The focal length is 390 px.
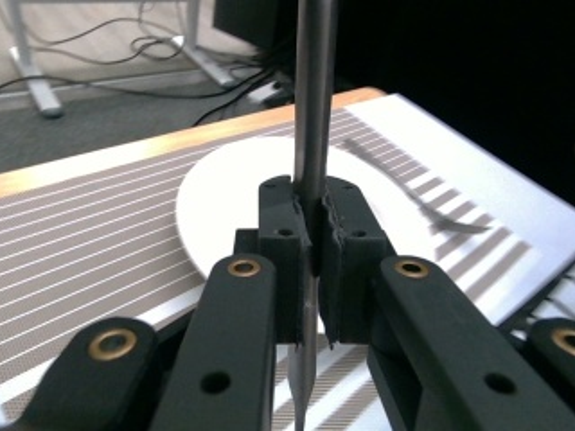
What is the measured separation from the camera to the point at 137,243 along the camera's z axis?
30.5cm

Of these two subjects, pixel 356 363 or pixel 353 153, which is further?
pixel 353 153

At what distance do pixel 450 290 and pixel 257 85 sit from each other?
2.076 metres

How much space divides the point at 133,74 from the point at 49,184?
5.600ft

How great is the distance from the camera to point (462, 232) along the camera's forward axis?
15.94 inches

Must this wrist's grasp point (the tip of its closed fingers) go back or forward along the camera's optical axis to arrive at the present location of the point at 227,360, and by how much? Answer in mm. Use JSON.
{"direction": "back", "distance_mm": 54}

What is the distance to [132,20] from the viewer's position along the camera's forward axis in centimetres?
214.0

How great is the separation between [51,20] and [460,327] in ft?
7.159

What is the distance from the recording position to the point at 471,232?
406 millimetres

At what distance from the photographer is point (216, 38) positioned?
7.443ft

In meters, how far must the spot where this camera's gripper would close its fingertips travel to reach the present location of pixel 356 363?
0.203

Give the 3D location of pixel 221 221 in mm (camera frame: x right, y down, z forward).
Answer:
(-52, 5, 310)

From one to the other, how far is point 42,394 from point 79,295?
0.243 meters

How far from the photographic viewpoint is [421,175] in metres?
0.467

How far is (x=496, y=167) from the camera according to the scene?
521 millimetres

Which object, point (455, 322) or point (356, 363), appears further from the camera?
point (356, 363)

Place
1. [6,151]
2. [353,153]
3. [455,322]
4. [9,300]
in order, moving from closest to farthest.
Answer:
[455,322] < [9,300] < [353,153] < [6,151]

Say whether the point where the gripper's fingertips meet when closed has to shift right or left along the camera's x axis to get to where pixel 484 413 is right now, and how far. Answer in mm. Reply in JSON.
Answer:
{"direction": "right", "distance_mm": 21}

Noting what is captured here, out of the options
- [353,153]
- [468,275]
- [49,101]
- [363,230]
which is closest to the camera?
[363,230]

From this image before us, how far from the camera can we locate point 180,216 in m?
0.285

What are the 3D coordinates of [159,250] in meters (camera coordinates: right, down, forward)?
(-0.101, 0.028, 0.305)

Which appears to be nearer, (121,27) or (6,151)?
(6,151)

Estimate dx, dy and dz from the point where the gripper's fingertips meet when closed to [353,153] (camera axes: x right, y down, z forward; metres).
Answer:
(0.075, -0.069, 0.359)

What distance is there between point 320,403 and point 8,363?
0.621ft

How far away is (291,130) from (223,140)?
0.091m

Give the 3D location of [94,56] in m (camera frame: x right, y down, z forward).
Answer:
(-0.936, -0.771, 1.861)

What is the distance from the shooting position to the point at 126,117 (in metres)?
1.592
